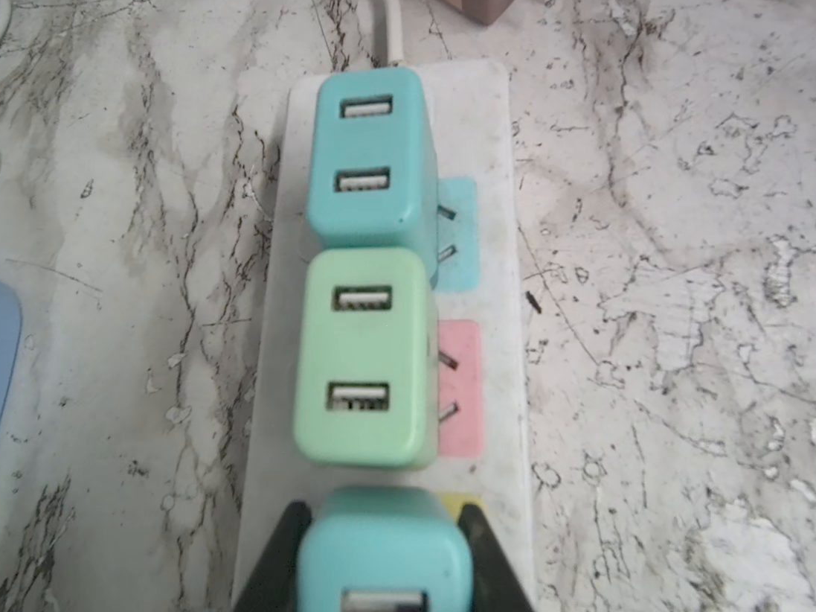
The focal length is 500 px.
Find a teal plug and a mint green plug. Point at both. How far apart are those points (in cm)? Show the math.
Teal plug: pixel (384, 555), depth ≈ 7.4 cm
Mint green plug: pixel (365, 390), depth ≈ 9.2 cm
Gap across the image ≈ 1.8 cm
Depth gap = 9.2 − 7.4 = 1.8 cm
Total distance = √(gap across the image² + depth gap²) = √(1.8² + 1.8²) = 2.5 cm
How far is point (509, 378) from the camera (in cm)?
13.0
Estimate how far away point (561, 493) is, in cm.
14.5
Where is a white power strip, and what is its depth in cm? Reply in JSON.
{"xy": [464, 89], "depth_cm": 16.0}
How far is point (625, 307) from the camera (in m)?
0.158
